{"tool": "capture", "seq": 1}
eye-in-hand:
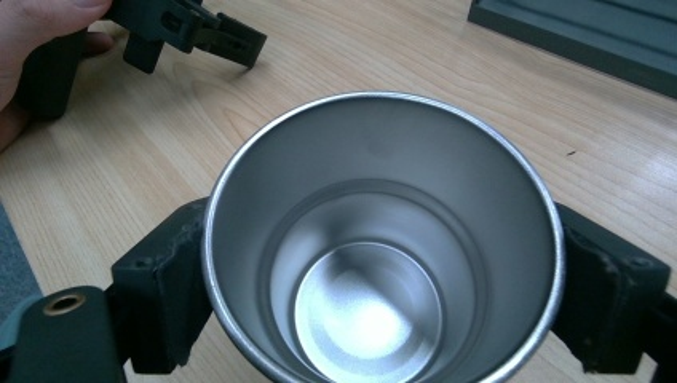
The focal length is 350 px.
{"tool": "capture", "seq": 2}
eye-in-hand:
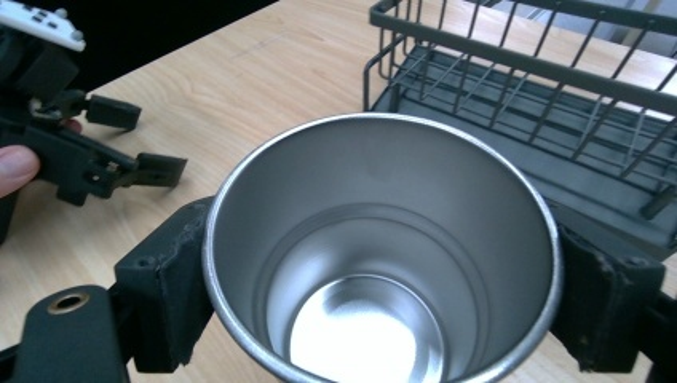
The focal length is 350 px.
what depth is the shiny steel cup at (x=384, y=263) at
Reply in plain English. From where the picture was taken, the shiny steel cup at (x=384, y=263) is about 5.1 in away.
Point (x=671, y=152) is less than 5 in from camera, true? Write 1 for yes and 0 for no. 0
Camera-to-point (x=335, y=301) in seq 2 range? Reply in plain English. The photo places point (x=335, y=301) in seq 2 at a depth of 5.1 in.
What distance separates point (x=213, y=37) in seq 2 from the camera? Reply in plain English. The z-distance from the camera to point (x=213, y=37) in seq 2 is 17.1 in.
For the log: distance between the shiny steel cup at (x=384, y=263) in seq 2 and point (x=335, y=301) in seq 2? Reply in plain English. Measured point to point, the shiny steel cup at (x=384, y=263) in seq 2 and point (x=335, y=301) in seq 2 are 0.9 in apart.
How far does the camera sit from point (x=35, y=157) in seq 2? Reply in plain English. Point (x=35, y=157) in seq 2 is at a depth of 7.9 in.
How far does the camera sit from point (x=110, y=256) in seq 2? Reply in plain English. From the lens, point (x=110, y=256) in seq 2 is about 9.6 in away.
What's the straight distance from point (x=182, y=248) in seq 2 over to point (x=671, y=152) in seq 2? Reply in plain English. The distance from point (x=182, y=248) in seq 2 to point (x=671, y=152) in seq 2 is 13.0 in.
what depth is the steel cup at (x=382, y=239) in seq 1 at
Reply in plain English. In camera coordinates, the steel cup at (x=382, y=239) in seq 1 has a depth of 4.5 in.
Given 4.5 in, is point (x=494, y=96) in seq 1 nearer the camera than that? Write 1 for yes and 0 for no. 0
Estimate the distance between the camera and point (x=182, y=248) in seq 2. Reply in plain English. Seen from the camera, point (x=182, y=248) in seq 2 lies at a depth of 2.7 in.
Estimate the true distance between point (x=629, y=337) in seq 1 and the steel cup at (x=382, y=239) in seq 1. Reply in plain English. The Euclidean distance from point (x=629, y=337) in seq 1 to the steel cup at (x=382, y=239) in seq 1 measures 2.6 in.
